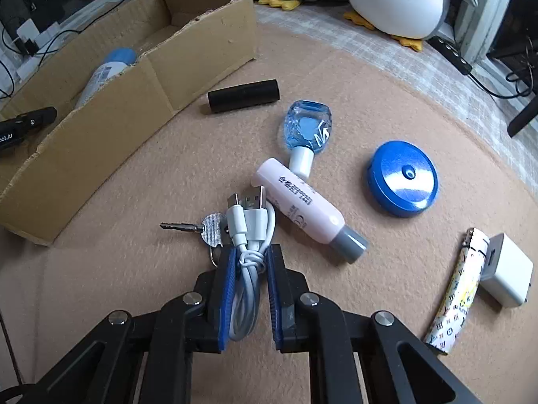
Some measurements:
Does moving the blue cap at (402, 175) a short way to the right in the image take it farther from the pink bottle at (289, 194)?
yes
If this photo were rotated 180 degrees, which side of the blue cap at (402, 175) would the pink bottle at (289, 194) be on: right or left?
right
